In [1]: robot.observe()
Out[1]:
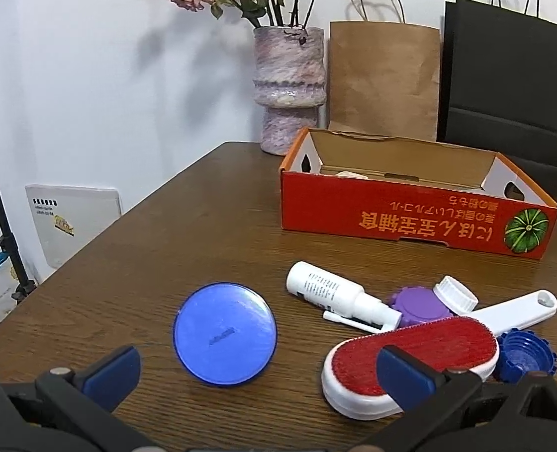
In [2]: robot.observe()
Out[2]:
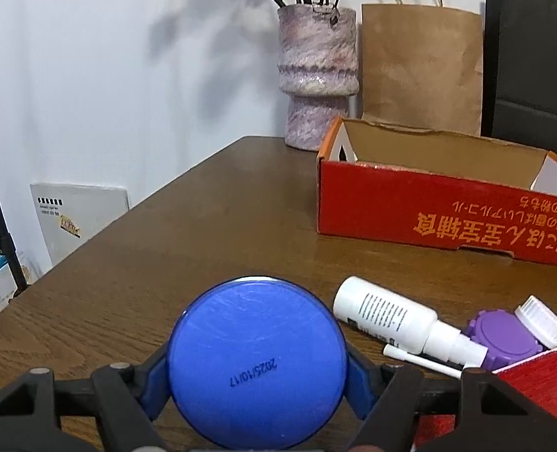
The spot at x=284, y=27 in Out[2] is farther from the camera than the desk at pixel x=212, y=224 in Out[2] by 6.5 in.
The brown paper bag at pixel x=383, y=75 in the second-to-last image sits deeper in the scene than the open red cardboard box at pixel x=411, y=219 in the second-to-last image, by 9.0 in.
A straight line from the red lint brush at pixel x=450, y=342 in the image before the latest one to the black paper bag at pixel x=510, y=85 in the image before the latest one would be 20.2 in long.
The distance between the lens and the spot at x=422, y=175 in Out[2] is 11.2 in.
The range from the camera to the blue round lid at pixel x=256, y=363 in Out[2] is 4.6 in.
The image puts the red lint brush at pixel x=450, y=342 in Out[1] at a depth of 8.7 in.
